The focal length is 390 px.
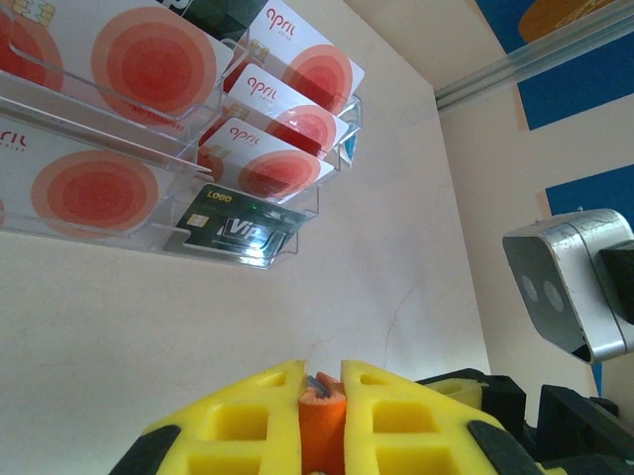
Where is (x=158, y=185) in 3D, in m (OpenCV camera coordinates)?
(-0.081, -0.026, 0.196)

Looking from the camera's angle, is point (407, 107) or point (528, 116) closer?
point (407, 107)

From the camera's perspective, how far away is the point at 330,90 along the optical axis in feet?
0.808

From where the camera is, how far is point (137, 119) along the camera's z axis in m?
0.187

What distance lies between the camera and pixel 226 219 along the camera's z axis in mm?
236

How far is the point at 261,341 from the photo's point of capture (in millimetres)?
275

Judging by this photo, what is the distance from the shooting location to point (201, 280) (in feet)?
0.821

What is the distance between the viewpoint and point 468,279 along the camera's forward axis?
62.3 cm

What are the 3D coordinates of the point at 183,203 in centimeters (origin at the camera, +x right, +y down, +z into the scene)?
(-7.3, -1.8, 21.2)

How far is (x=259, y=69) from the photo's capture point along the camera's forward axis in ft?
0.652

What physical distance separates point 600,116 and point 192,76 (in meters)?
0.693

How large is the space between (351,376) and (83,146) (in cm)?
15.1

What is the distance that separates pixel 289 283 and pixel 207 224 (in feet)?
0.331

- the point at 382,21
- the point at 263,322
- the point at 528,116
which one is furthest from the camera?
the point at 528,116

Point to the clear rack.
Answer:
(130,231)

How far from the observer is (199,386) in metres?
0.231

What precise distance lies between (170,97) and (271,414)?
0.167m

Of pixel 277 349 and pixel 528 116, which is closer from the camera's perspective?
pixel 277 349
